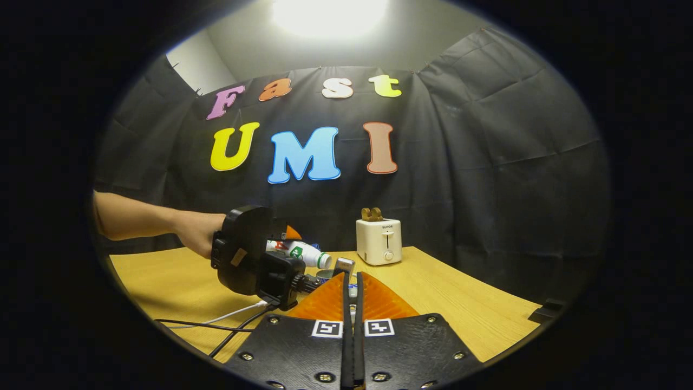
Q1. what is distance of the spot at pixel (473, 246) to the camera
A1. approx. 52.5 centimeters

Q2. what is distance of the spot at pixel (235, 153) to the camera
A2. approx. 75.5 centimeters

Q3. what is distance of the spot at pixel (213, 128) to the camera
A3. approx. 78.3 centimeters

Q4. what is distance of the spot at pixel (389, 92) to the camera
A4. approx. 86.5 centimeters

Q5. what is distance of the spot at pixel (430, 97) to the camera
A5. approx. 78.1 centimeters

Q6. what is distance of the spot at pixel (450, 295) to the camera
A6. approx. 24.6 centimeters

